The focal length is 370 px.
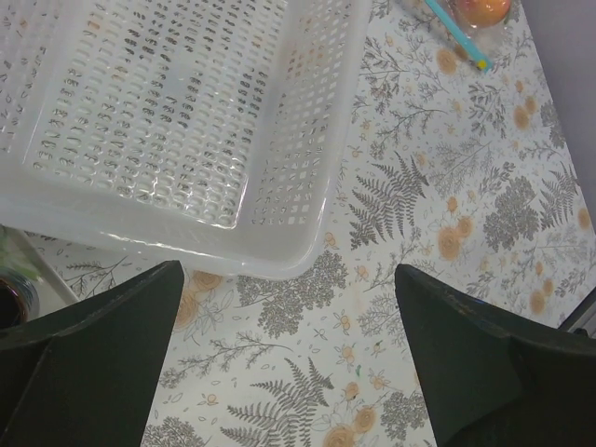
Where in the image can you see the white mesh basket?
(168, 121)

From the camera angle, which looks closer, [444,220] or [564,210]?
[444,220]

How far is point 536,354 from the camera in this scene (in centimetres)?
6.5

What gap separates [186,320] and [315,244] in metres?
0.145

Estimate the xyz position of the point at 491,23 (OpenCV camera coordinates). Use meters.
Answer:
(0.287, -0.291, 0.517)

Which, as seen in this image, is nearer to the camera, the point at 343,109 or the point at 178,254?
the point at 178,254

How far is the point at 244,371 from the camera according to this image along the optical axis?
1.172 feet

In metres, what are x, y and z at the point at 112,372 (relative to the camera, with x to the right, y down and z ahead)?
(-0.046, 0.037, 0.093)

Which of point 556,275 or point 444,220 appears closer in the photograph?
point 444,220

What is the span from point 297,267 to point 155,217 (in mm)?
143

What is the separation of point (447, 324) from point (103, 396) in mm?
92

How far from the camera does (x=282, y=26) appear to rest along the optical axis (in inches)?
16.08

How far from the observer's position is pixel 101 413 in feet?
0.290

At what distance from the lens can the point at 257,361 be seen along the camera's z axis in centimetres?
36.4

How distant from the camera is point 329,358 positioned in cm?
40.1

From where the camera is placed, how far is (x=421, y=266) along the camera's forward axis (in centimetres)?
47.3

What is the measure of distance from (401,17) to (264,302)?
42.2cm

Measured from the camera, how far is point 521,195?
585 mm
